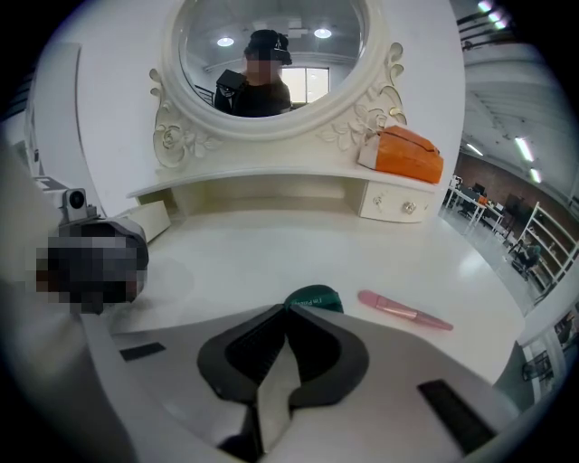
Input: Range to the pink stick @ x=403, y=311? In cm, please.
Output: ~9.8 cm
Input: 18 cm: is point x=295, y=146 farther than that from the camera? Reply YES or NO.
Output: YES
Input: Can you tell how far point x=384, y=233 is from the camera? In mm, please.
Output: ~205 mm
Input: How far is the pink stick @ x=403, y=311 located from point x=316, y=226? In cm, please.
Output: ~16.9 cm
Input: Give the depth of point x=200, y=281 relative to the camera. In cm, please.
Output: ~14.2 cm
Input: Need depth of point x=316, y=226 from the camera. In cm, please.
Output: ~22.7 cm
